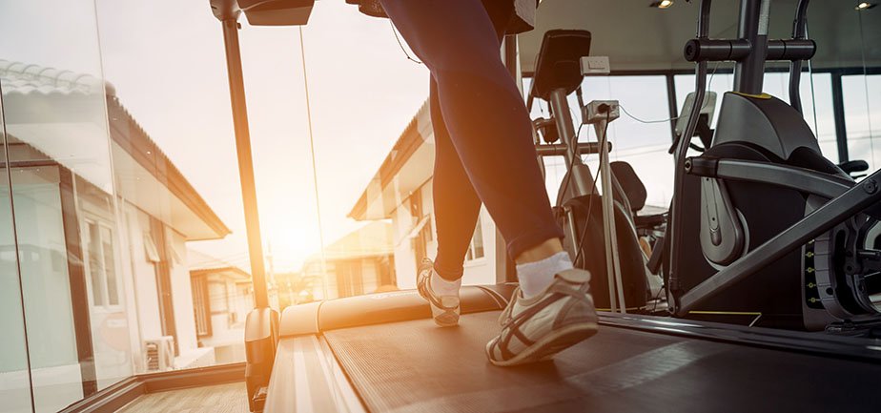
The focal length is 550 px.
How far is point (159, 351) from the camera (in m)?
2.844
